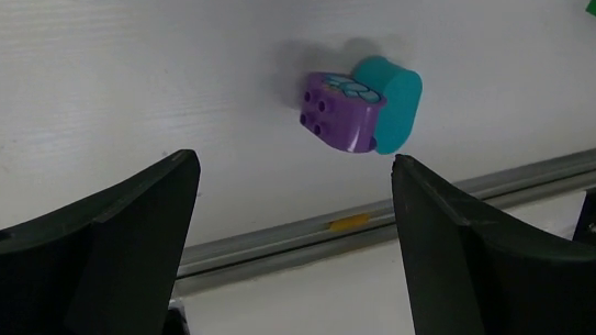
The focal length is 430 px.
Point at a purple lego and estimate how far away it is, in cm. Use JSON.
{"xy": [341, 108], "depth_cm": 26.2}
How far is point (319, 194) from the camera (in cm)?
35.1
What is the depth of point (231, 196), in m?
0.326
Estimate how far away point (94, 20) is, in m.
0.249
